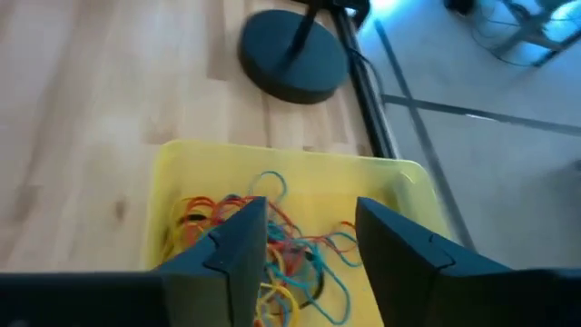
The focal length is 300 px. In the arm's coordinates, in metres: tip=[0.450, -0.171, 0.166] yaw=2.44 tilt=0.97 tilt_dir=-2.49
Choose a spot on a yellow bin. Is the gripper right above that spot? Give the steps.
Yellow bin: at (201, 168)
Where the gripper would land: (239, 292)
Offset right in the image ~ -0.048 m
Offset up in the image ~ 0.089 m
Image right, in the arm's axes = (cos(yaw), sin(yaw)) = (cos(2.44), sin(2.44)) = (-0.764, 0.645)
Image up, in the arm's axes = (-sin(yaw), cos(yaw)) = (-0.645, -0.764)
Move = offset right * image right + offset up * image up = -0.048 * (-0.764, 0.645) + 0.089 * (-0.645, -0.764) = (-0.021, -0.099) m
Goal = tip + move = (0.450, -0.171) + (-0.021, -0.099) = (0.429, -0.270) m
Distance to move = sqrt((-0.021)**2 + (-0.099)**2) = 0.101 m
Lined up (within 0.02 m)? 0.101 >= 0.02, so no
